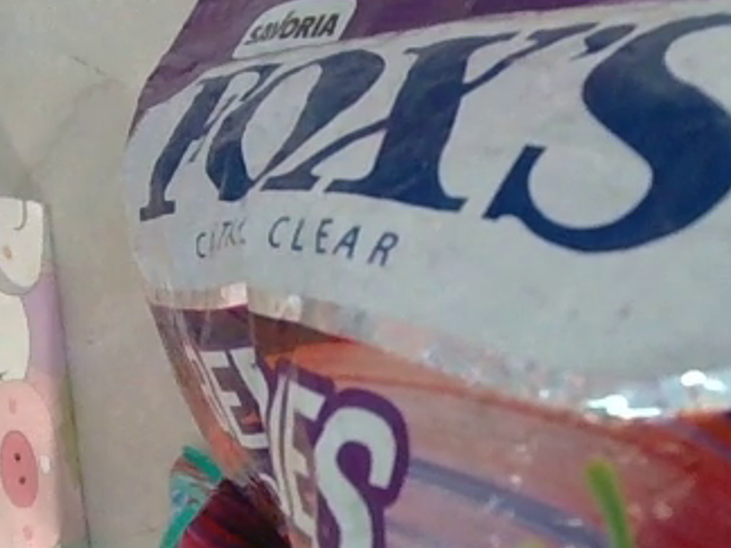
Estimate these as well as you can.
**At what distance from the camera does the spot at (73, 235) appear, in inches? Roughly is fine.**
about 15 in

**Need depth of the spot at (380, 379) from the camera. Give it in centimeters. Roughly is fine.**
about 6 cm

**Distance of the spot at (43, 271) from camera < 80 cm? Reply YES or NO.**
YES

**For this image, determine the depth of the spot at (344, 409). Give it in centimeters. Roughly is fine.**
about 6 cm

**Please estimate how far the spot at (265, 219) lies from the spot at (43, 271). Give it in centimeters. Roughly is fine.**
about 32 cm

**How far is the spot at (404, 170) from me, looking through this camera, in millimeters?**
about 70 mm

